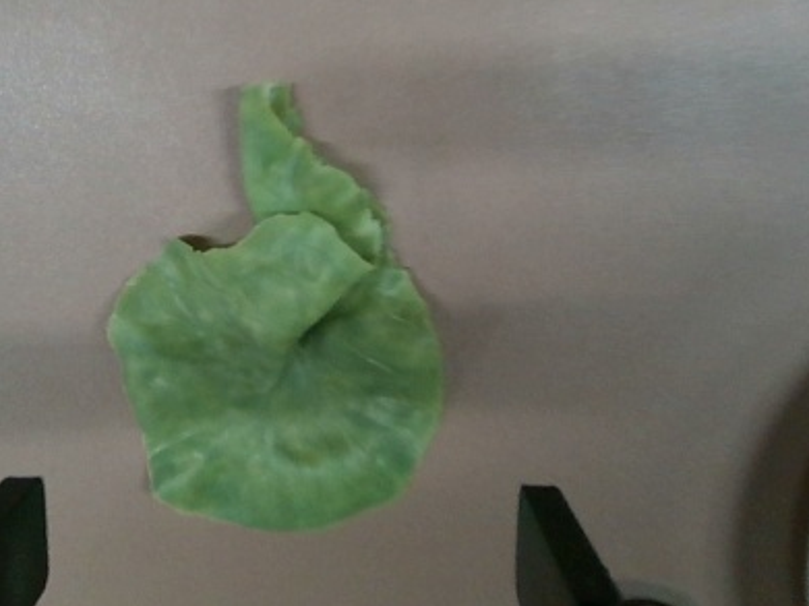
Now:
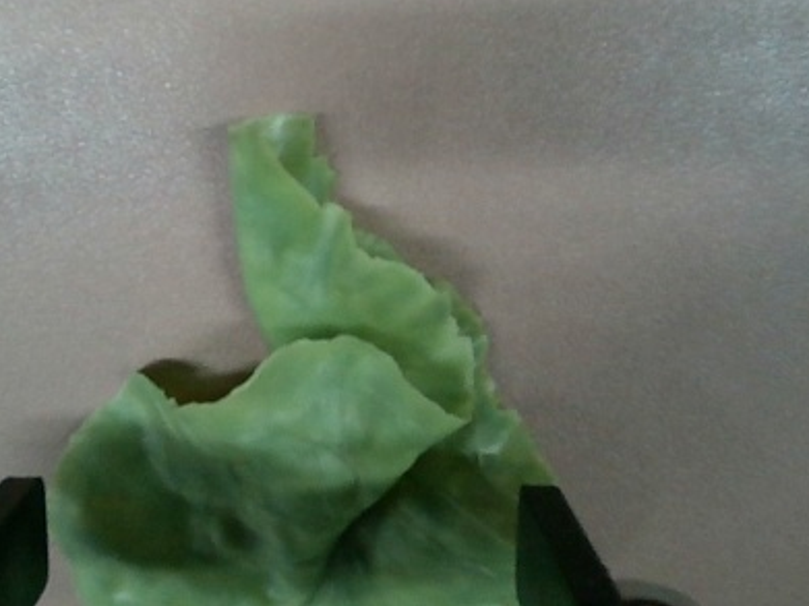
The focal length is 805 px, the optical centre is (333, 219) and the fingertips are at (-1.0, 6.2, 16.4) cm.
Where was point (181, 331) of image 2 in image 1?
[200, 217]
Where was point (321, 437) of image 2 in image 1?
[288, 273]
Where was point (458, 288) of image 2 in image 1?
[372, 193]
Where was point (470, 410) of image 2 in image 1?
[378, 265]
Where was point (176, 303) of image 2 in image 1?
[198, 198]
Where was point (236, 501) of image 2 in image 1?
[234, 316]
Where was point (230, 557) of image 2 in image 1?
[227, 355]
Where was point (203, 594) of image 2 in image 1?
[209, 381]
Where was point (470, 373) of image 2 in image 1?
[378, 244]
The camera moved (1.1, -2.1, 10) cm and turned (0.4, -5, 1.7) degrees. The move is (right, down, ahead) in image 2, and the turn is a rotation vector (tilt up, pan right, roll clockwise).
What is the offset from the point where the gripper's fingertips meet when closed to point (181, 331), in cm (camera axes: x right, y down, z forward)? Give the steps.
Match in image 1: (200, 217)
Lens distortion: small
Corrected for the turn = (200, 217) rotated by (-0.4, 5, -1.7) degrees = (271, 225)
Shift in y = 225 − 331 = -106 px
Pixels from centre = 225 − 219 = 6 px
Depth = (focal length × move down − pixels from centre × move ahead) ÷ shift = (805 × (-2.1) − 6 × 10) ÷ (-106) = (-1690.5 − 60) ÷ (-106) = -1750.5 ÷ (-106) = 16.5 cm
Right of the camera = (x − centre x) × depth ÷ focal length = (181 − 333) × 16.5 ÷ 805 = -3.1 cm
Down from the camera = (y − centre y) × depth ÷ focal length = (331 − 219) × 16.5 ÷ 805 = 2.3 cm
From the fingertips = (right, down, depth) − fingertips = (-3.1, 2.3, 16.5) − (-1.0, 6.2, 16.4) = (-2.1, -3.9, 0.1) cm
Between the fingers? no
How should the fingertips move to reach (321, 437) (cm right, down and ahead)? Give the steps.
Match in image 1: (288, 273)
Lens distortion: small
Corrected for the turn = (288, 273) rotated by (-0.4, 5, -1.7) degrees = (360, 279)
Shift in y = 279 − 437 = -158 px
Pixels from centre = 279 − 219 = 60 px
Depth = (focal length × move down − pixels from centre × move ahead) ÷ shift = (805 × (-2.1) − 60 × 10) ÷ (-158) = (-1690.5 − 600) ÷ (-158) = -2290.5 ÷ (-158) = 14.5 cm
Right of the camera = (x − centre x) × depth ÷ focal length = (321 − 333) × 14.5 ÷ 805 = -0.2 cm
Down from the camera = (y − centre y) × depth ÷ focal length = (437 − 219) × 14.5 ÷ 805 = 3.9 cm
From the fingertips = (right, down, depth) − fingertips = (-0.2, 3.9, 14.5) − (-1.0, 6.2, 16.4) = (0.8, -2.3, -1.9) cm
Between the fingers? no
